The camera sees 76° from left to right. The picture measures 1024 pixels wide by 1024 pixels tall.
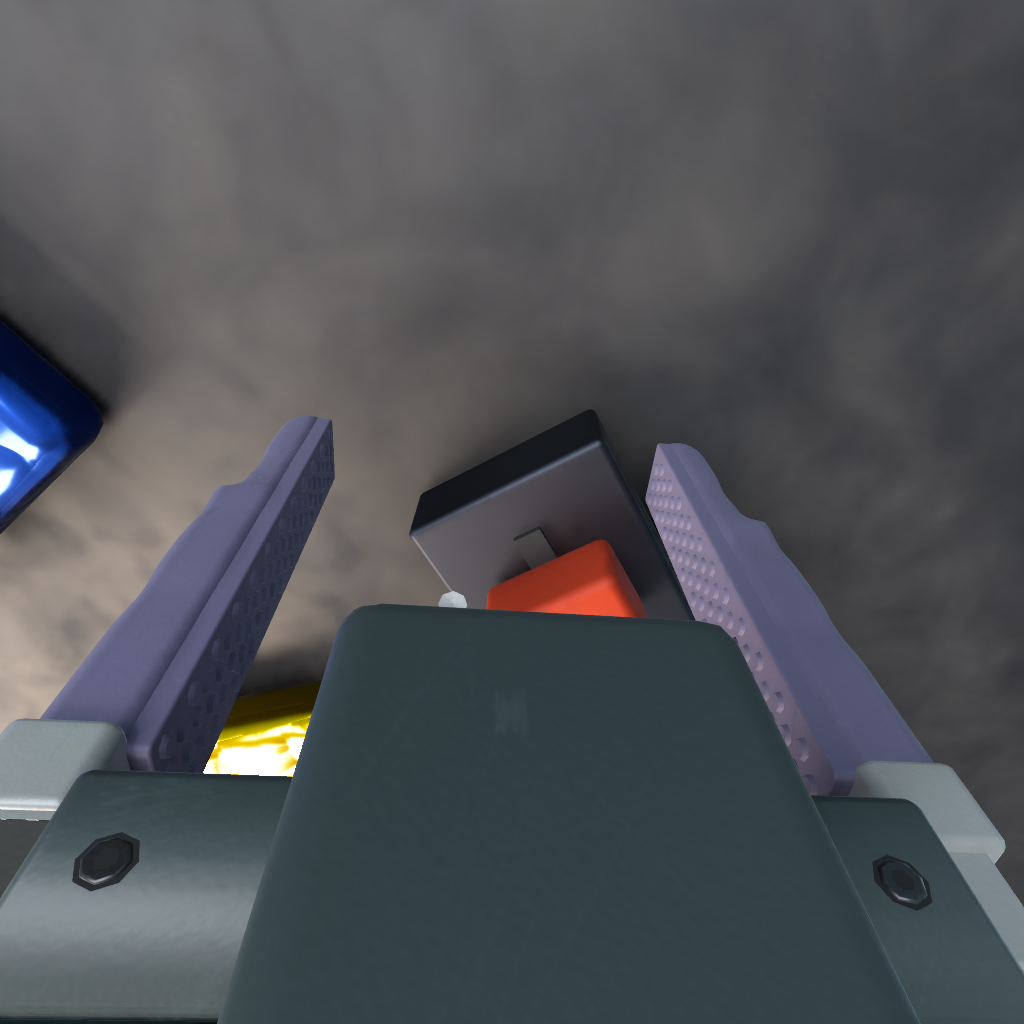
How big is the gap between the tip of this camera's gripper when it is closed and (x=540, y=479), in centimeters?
1.4

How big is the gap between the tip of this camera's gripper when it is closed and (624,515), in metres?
0.04

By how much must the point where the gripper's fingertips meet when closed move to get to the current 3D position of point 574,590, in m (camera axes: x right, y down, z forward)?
(0.020, 0.033, -0.004)

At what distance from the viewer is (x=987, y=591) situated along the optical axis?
218 millimetres

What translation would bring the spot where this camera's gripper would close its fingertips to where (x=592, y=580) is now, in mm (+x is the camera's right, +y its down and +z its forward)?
(24, 30, -5)

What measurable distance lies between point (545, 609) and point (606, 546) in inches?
0.97

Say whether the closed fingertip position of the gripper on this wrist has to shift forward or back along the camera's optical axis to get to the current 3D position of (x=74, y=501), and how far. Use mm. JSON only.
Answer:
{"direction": "forward", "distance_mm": 38}

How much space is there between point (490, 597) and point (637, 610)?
0.132ft

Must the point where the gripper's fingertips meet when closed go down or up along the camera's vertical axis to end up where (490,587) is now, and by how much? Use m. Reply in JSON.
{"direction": "down", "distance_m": 0.035}

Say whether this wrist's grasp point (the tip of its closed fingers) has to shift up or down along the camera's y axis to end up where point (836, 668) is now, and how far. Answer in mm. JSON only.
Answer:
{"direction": "down", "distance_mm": 36}

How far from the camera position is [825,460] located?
0.20m

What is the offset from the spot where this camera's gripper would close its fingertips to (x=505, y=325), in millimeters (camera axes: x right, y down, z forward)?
(3, -38, 10)

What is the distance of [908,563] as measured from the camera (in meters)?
0.21

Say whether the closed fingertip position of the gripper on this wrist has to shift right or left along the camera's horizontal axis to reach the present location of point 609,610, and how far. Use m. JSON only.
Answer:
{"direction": "right", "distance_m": 0.029}

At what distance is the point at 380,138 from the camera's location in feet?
0.52

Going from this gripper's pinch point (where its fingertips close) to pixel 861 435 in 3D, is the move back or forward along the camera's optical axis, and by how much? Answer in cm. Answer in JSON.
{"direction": "forward", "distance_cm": 2.4}

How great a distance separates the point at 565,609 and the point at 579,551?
20 millimetres

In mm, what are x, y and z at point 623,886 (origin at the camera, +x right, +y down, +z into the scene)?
(6, 19, 33)

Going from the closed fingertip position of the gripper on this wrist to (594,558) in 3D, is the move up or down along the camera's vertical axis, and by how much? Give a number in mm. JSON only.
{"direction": "down", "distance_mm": 25}

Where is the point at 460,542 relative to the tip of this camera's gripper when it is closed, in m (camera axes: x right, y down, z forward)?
(-0.010, 0.022, 0.014)
